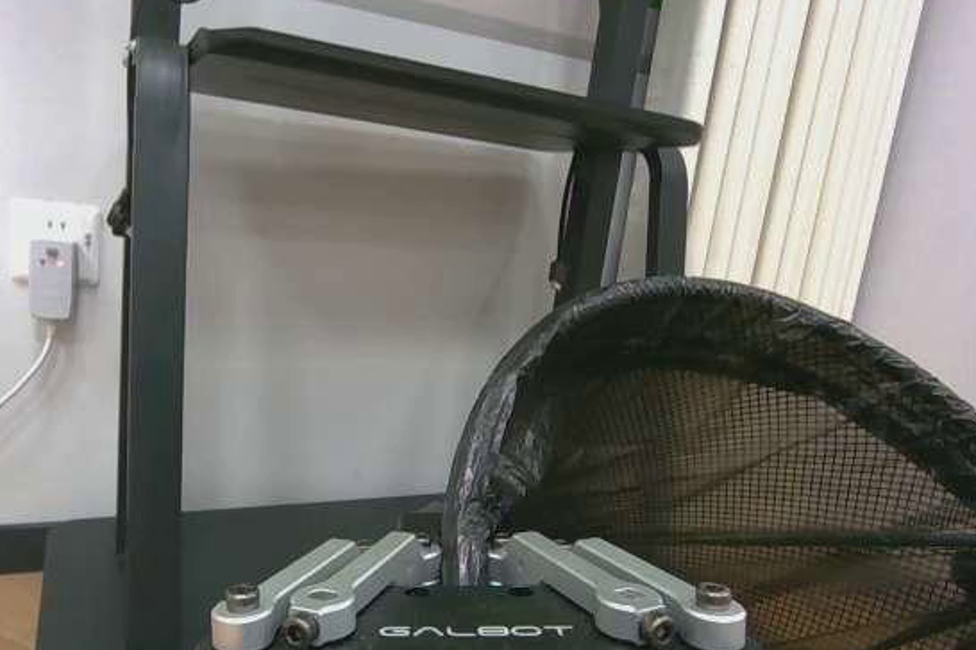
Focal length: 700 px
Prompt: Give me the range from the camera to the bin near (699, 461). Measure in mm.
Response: 276 millimeters

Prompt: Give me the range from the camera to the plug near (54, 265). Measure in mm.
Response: 728 millimeters

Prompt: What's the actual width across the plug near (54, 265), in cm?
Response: 4.7 centimeters

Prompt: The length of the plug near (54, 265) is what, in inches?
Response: 3.2 inches

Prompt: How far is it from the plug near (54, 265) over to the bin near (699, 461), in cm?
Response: 68.0 centimeters

